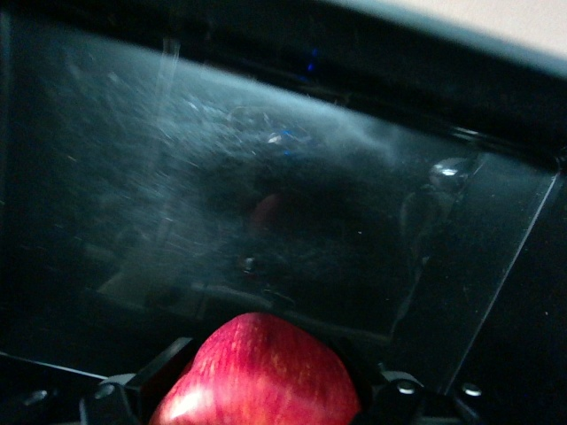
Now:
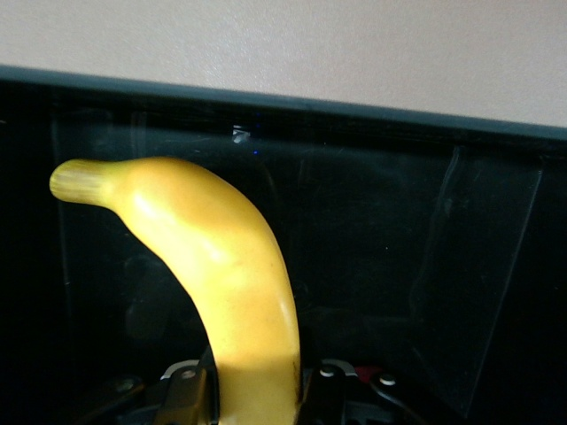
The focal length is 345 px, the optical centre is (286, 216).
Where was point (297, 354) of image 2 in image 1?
moved
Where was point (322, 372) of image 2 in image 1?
on the gripper
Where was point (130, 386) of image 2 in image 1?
on the gripper
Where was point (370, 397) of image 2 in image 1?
on the gripper
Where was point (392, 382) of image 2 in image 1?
on the gripper
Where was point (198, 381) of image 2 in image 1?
on the gripper
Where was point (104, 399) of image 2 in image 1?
on the gripper
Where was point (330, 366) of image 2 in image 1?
on the gripper
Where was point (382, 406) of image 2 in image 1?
on the gripper
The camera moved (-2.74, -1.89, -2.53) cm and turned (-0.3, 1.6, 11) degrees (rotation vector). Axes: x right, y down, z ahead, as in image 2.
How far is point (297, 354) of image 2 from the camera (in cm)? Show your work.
Match in image 1: it moved, so can't triangulate
Estimated depth ~ 12.3 cm
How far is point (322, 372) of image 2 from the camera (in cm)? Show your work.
Match in image 1: it moves with the camera, so can't triangulate
Estimated depth ~ 11.6 cm
